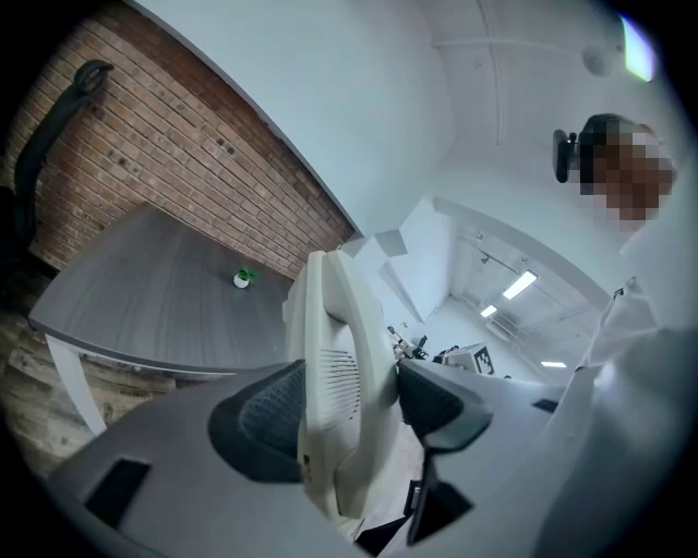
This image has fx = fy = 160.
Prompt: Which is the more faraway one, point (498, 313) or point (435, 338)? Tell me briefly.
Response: Of point (498, 313) and point (435, 338), the one with the larger depth is point (435, 338).

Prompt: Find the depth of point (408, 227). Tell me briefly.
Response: Seen from the camera, point (408, 227) lies at a depth of 1.268 m.

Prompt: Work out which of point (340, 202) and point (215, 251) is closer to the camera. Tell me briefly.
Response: Between point (340, 202) and point (215, 251), the one more in the foreground is point (215, 251).

